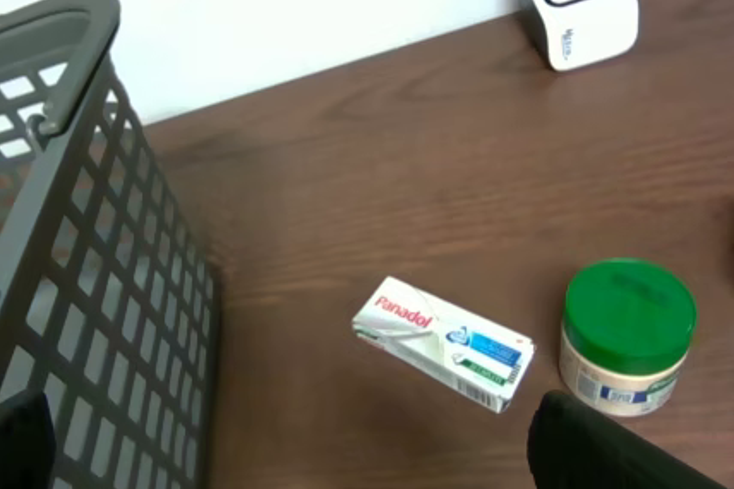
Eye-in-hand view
From this photo, how wide is the white Panadol box @ (x=453, y=344)? Measure in millimetres. No need to be exact.
52
What's nearer the camera in this picture, the green-lidded jar or the white Panadol box @ (x=453, y=344)?
green-lidded jar
How distant is the white Panadol box @ (x=453, y=344) from the green-lidded jar @ (x=628, y=316)? Measure in millimetres. No need to be exact.
114
How far is the white barcode scanner from me, looking through this camera? Measure in millimetres. No need to be exact.
541
